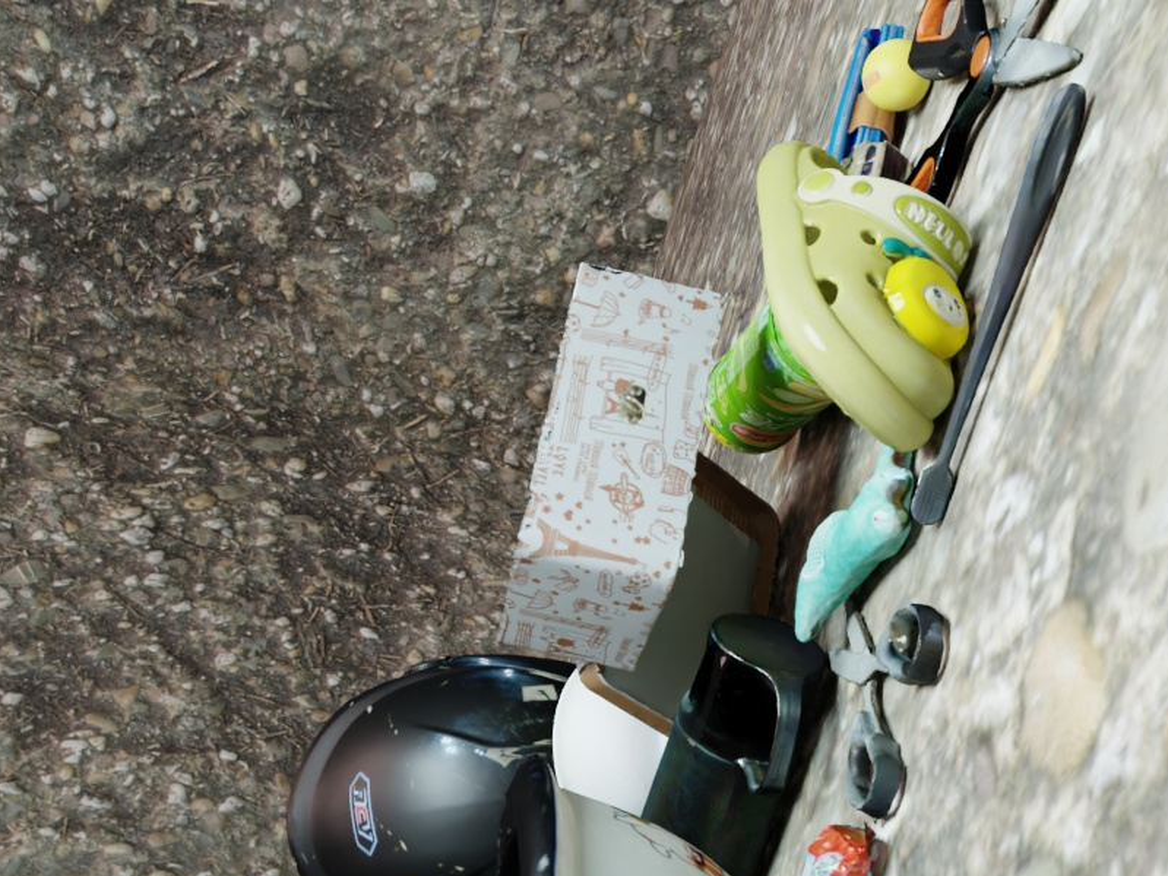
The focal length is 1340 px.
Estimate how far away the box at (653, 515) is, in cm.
74.4
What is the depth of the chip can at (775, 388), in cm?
78.9
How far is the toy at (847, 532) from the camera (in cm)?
62.1
